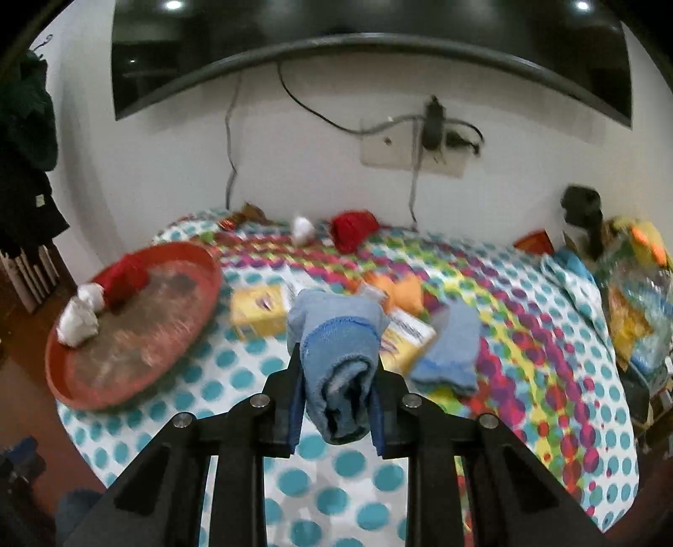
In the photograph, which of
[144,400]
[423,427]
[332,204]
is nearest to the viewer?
[423,427]

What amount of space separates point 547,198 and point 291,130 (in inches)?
18.63

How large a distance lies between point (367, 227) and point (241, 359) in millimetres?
274

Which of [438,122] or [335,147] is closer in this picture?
[438,122]

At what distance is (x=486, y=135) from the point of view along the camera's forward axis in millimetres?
309

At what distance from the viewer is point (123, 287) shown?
1.002 feet

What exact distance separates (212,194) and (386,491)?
59.9 centimetres

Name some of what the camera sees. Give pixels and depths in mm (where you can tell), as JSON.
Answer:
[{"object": "rolled blue sock", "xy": [336, 349], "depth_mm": 88}, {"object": "red roll", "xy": [353, 229], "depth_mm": 377}, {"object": "TV", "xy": [336, 25]}, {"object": "tray", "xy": [202, 303]}, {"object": "small white roll", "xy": [303, 229], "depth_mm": 403}]

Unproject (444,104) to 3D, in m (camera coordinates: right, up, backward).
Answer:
(0.167, 0.277, -0.300)

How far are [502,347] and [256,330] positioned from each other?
275 millimetres

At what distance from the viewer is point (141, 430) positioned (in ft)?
0.565

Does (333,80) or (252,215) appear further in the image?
(252,215)

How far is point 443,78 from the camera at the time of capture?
27.1 centimetres

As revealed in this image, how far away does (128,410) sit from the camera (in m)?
0.186

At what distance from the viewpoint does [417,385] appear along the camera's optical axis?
0.220 meters

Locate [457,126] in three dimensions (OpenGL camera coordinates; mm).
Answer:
(190, 249, -315)

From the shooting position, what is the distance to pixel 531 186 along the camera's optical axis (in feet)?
1.081

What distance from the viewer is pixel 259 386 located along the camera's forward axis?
226 mm
